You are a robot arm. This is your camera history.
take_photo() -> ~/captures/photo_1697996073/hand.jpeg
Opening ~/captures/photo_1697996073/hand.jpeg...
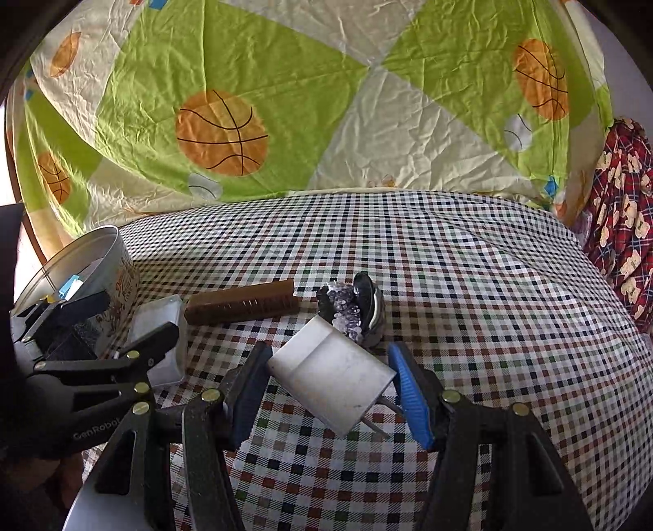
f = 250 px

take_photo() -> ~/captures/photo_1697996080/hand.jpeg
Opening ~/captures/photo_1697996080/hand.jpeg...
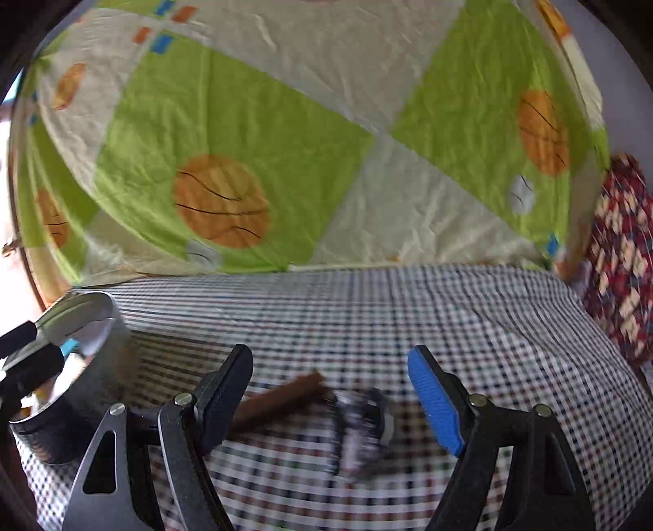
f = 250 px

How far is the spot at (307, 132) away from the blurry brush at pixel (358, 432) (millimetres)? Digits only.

335

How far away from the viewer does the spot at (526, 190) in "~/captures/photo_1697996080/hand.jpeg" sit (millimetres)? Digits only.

303

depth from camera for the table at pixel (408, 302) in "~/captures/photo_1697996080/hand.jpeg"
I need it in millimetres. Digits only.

317

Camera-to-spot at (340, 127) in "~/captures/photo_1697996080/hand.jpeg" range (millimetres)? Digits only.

288

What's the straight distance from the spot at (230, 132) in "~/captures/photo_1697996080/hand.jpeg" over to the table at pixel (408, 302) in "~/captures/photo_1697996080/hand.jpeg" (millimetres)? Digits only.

338

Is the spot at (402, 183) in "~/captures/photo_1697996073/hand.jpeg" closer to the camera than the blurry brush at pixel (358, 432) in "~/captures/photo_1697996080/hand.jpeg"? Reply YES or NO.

NO

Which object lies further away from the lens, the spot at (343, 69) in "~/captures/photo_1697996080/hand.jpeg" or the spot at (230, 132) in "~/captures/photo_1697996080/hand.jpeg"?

spot at (230, 132) in "~/captures/photo_1697996080/hand.jpeg"

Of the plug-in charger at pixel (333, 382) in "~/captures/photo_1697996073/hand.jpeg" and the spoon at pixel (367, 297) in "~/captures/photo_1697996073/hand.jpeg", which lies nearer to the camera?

plug-in charger

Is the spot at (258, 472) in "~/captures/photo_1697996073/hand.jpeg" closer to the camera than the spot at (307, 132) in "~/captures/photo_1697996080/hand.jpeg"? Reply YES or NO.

YES

